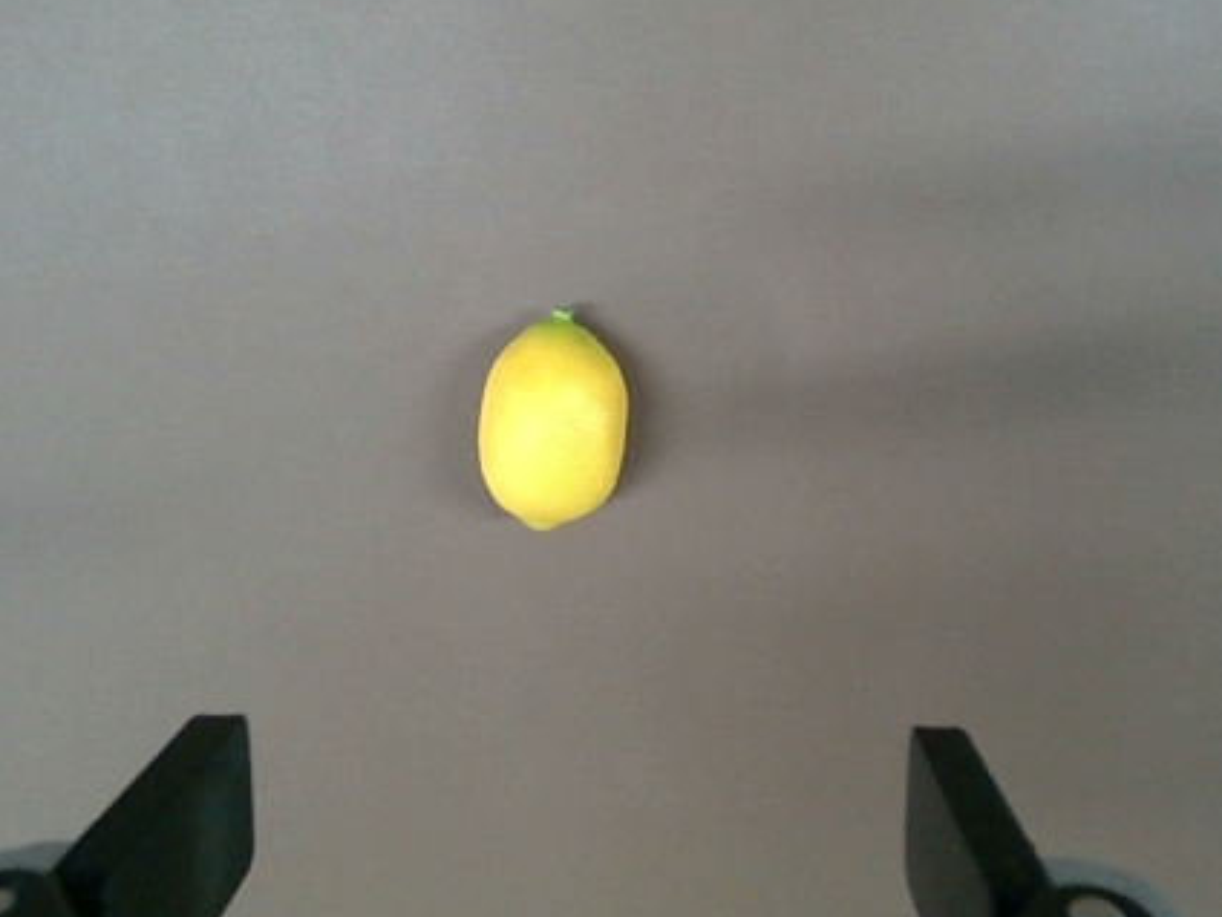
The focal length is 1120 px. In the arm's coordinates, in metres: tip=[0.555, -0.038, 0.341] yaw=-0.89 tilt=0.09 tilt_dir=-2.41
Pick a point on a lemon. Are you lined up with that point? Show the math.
Lemon: pixel (557, 402)
Where the gripper would land: (623, 376)
Gap right in the image ≈ -0.026 m
Gap up in the image ≈ -0.006 m
Image right, in the arm's axes = (cos(yaw), sin(yaw)) = (cos(-0.89), sin(-0.89)) = (0.629, -0.777)
Image up, in the arm's axes = (-sin(yaw), cos(yaw)) = (0.777, 0.629)
Move = gap right × image right + gap up × image up = -0.026 × (0.629, -0.777) + (-0.006) × (0.777, 0.629) = (-0.021, 0.016) m
Goal = tip + move = (0.555, -0.038) + (-0.021, 0.016) = (0.534, -0.022) m
Length of the move = √((-0.021)² + 0.016²) = 0.026 m
Lined up (within 0.02 m)? 0.026 ≥ 0.02, so no
